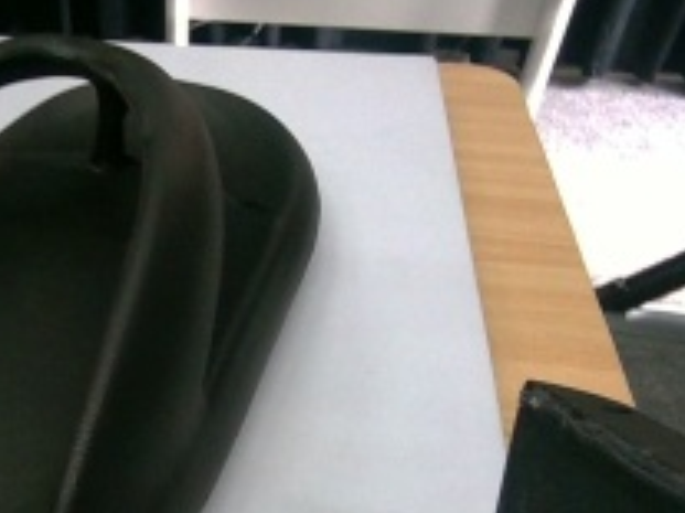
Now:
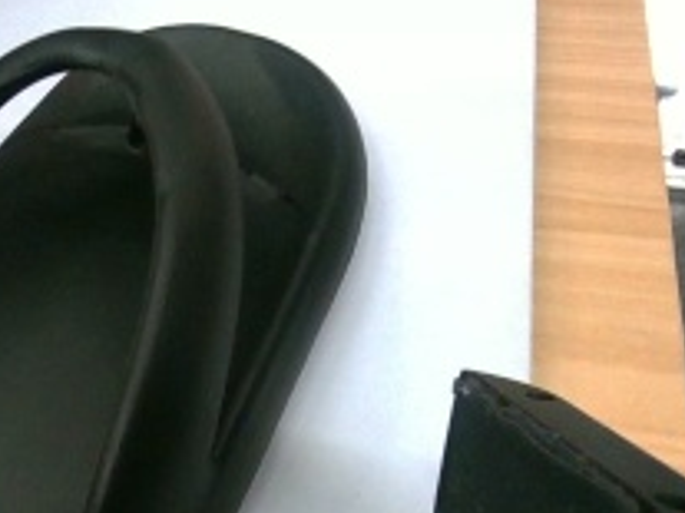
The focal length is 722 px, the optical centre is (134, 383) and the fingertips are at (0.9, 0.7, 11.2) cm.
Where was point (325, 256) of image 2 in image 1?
[292, 245]
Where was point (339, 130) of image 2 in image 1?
[293, 152]
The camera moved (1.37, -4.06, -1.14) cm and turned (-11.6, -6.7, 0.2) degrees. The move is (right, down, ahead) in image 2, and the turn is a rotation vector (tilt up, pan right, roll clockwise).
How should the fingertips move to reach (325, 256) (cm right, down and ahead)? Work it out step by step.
Same point in image 1: (292, 245)
Lens distortion: small
With the camera's turn undone = (292, 245) rotated by (11.6, 6.7, -0.2) degrees = (396, 76)
Disparity in y = 76 − 256 = -180 px
Pixels from centre = 76 − 383 = -307 px
Depth = (focal length × move down − pixels from centre × move ahead) ÷ disparity = (722 × (-4.06) − (-307) × (-1.14)) ÷ (-180) = (-2931.32 − 349.98) ÷ (-180) = -3281.3 ÷ (-180) = 18.2 cm
Right of the camera = (x − centre x) × depth ÷ focal length = (325 − 134) × 18.2 ÷ 722 = 4.8 cm
Down from the camera = (y − centre y) × depth ÷ focal length = (256 − 383) × 18.2 ÷ 722 = -3.2 cm
Offset = (right, down, depth) − fingertips = (4.8, -3.2, 18.2) − (0.9, 0.7, 11.2) = (3.9, -3.9, 7.0) cm
If I closed now, would that point be between the fingertips? no
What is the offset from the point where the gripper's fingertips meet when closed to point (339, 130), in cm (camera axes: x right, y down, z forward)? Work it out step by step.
Same point in image 1: (293, 152)
Lens distortion: small
With the camera's turn undone = (293, 152) rotated by (11.6, 6.7, -0.2) degrees = (403, -36)
Disparity in y = -36 − 130 = -166 px
Pixels from centre = -36 − 383 = -419 px
Depth = (focal length × move down − pixels from centre × move ahead) ÷ disparity = (722 × (-4.06) − (-419) × (-1.14)) ÷ (-166) = (-2931.32 − 477.66) ÷ (-166) = -3408.98 ÷ (-166) = 20.5 cm
Right of the camera = (x − centre x) × depth ÷ focal length = (339 − 134) × 20.5 ÷ 722 = 5.8 cm
Down from the camera = (y − centre y) × depth ÷ focal length = (130 − 383) × 20.5 ÷ 722 = -7.2 cm
Offset = (right, down, depth) − fingertips = (5.8, -7.2, 20.5) − (0.9, 0.7, 11.2) = (4.9, -7.9, 9.3) cm
If I closed now, would that point be between the fingertips? no
